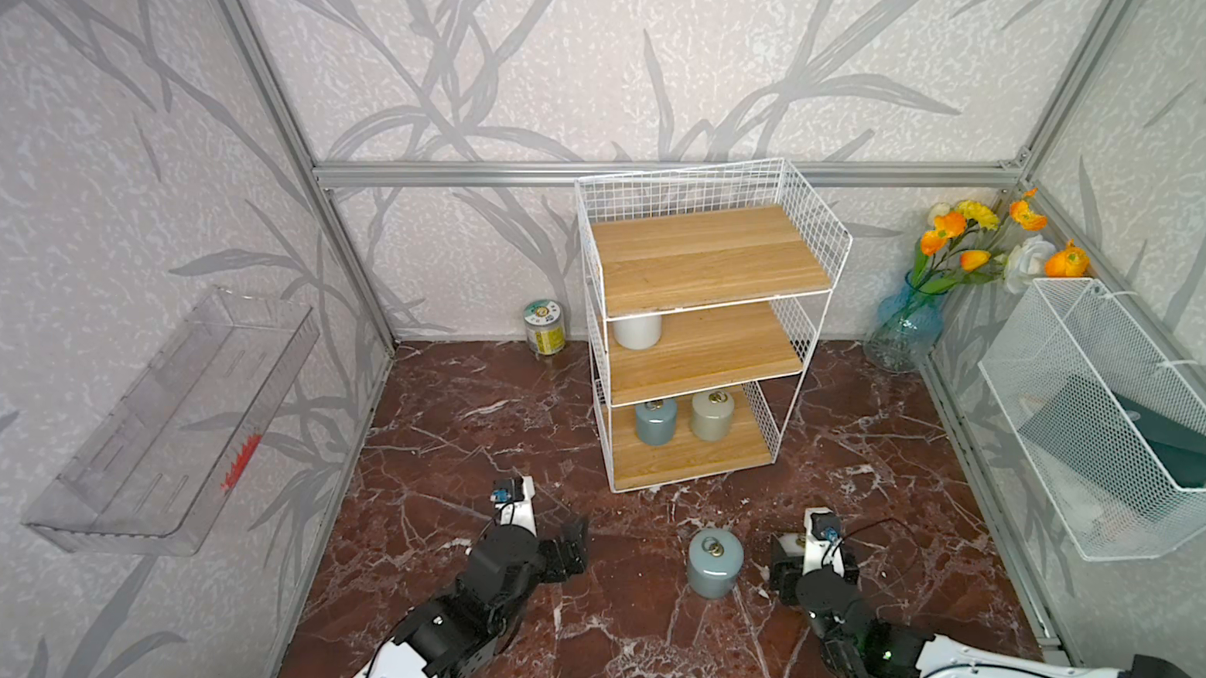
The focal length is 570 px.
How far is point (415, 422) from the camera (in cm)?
110.0
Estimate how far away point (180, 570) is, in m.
0.72
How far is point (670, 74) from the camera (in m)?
0.86
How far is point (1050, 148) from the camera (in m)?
0.91
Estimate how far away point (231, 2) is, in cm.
75.7
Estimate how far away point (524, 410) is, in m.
1.11
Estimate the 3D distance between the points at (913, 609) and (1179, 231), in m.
0.62
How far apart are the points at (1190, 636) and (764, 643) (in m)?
0.51
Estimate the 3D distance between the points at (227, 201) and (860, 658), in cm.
101.0
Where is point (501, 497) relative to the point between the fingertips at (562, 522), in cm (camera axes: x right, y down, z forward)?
-5.9, -6.0, -12.3
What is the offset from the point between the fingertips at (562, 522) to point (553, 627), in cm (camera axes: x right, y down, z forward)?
-1.8, 16.4, 3.4
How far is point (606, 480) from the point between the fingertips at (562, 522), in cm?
19.2
